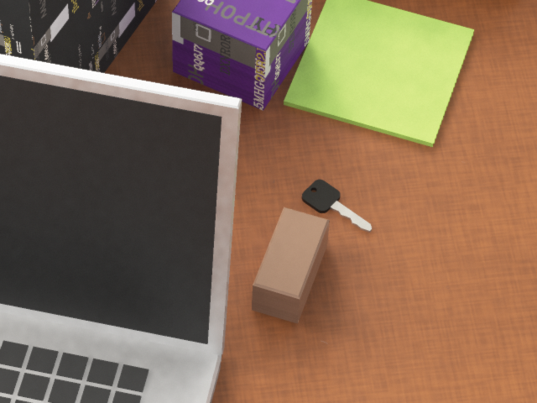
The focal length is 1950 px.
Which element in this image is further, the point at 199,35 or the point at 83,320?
the point at 199,35

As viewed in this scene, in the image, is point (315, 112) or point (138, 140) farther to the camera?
point (315, 112)

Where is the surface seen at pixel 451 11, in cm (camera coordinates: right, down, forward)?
(13.0, -13.4, 137.7)

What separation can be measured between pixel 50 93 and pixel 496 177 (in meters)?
0.358

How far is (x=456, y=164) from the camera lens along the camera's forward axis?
130.0 cm

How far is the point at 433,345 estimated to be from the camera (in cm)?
121.9

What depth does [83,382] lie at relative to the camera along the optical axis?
1183 millimetres

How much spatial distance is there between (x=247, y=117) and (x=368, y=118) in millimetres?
82

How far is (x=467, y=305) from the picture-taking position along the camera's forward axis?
123.7 cm

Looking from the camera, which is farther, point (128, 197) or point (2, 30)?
point (2, 30)

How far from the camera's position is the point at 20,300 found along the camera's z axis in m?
1.197

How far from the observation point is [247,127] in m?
1.313

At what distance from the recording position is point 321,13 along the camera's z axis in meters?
1.367

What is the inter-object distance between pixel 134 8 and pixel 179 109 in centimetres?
30.0

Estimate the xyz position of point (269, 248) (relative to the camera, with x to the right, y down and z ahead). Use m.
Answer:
(0.001, 0.030, 1.219)

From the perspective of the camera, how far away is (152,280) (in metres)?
1.159

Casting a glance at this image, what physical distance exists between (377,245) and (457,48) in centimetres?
17.4
